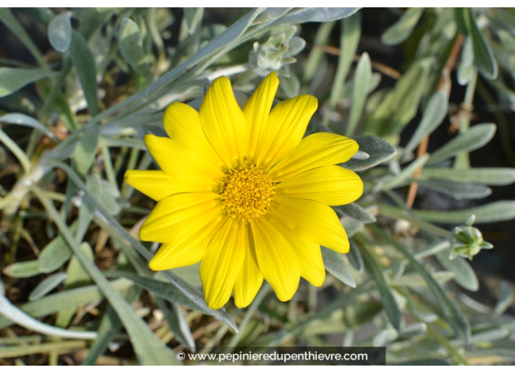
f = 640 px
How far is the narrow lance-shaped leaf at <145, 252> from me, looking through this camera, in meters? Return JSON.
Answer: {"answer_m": 0.192}
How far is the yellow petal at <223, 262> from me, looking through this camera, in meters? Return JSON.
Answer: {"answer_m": 0.193}
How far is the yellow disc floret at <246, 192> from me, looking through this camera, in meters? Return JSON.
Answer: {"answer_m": 0.209}
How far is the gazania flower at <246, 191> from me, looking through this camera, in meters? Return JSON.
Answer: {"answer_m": 0.209}
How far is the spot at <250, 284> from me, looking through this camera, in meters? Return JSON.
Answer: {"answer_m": 0.192}
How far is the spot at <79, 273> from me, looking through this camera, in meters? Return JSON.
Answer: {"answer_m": 0.243}
